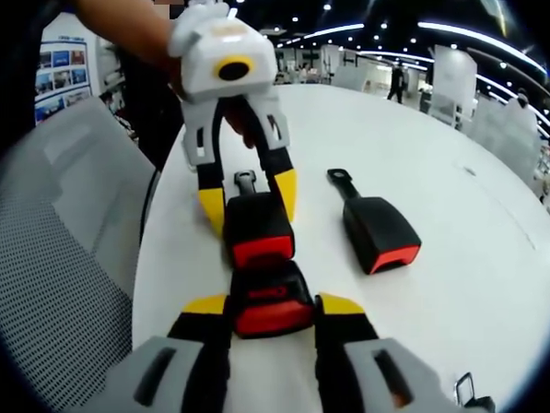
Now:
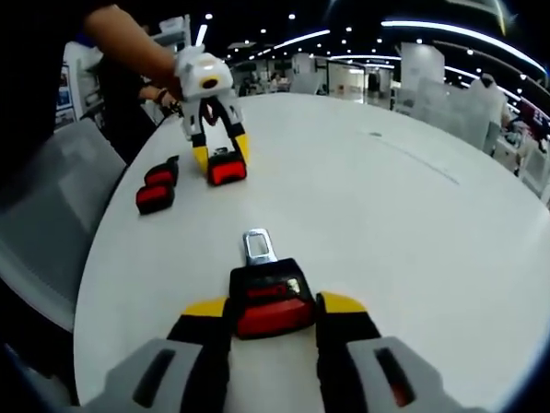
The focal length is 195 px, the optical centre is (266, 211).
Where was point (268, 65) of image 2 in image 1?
[296, 55]
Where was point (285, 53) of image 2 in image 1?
[314, 44]
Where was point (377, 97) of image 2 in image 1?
[404, 96]
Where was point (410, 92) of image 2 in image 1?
[443, 98]
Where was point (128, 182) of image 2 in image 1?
[166, 216]
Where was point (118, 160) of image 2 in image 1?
[142, 165]
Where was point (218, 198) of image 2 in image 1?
[389, 305]
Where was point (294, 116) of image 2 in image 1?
[372, 124]
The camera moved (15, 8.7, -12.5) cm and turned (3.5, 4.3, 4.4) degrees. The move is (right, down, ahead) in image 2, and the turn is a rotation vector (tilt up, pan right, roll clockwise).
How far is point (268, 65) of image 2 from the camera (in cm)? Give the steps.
Same point in image 1: (296, 55)
Lens distortion: too large to triangulate
Depth by eye ≈ 501.2 cm
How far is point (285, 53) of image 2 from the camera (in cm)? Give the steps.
Same point in image 1: (314, 44)
Lens distortion: too large to triangulate
Depth by eye ≈ 469.2 cm
